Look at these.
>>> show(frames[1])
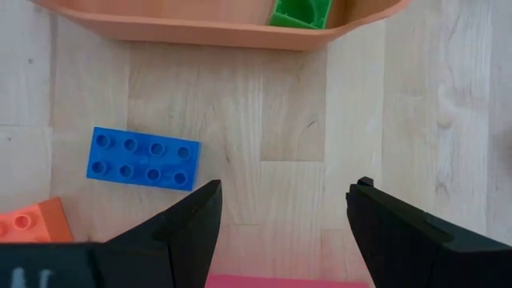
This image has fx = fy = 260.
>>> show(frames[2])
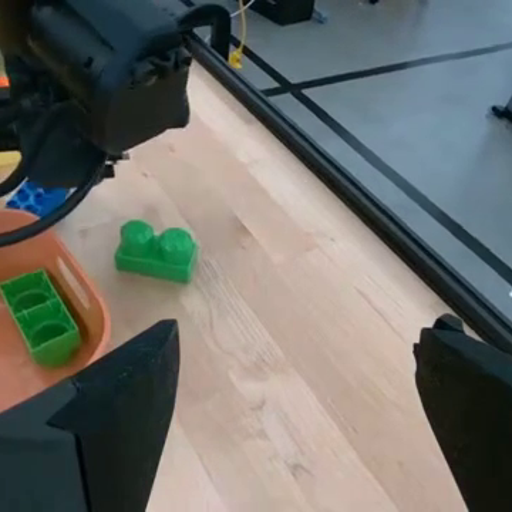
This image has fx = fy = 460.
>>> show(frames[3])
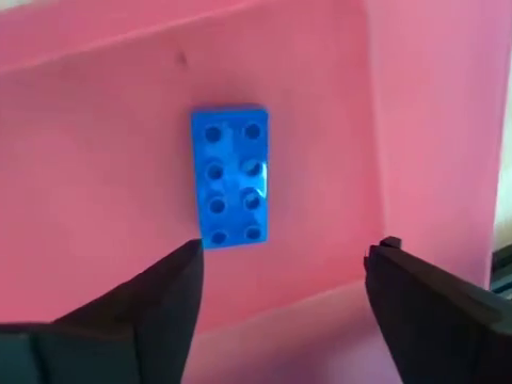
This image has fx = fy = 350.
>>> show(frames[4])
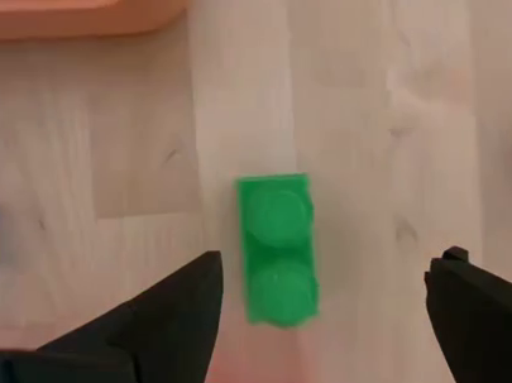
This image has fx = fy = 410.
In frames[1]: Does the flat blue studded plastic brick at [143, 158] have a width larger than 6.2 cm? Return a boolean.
False
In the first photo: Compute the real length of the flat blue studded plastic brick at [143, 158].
Approx. 6.3 cm.
